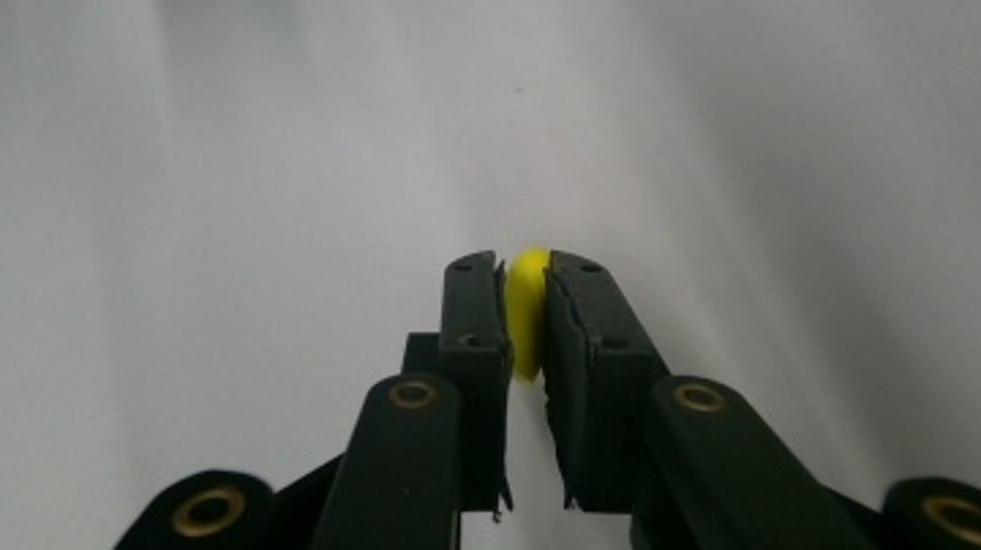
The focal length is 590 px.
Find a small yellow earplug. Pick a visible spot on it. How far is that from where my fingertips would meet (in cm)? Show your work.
Where the fingertips would meet: pixel (509, 290), depth ~ 11.2 cm
Small yellow earplug: pixel (524, 289), depth ~ 10.0 cm
Ahead = object depth - fingertip depth = 10.0 - 11.2 = -1.2 cm
Right of the fingertips ~ 0.2 cm
Down from the fingertips ~ -0.1 cm
Total distance = sqrt(ahead**2 + right**2 + down**2) = sqrt((-1.2)**2 + 0.2**2 + (-0.1)**2) = 1.2 cm
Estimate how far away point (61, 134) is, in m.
0.173
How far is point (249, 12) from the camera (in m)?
0.175
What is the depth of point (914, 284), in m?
0.122
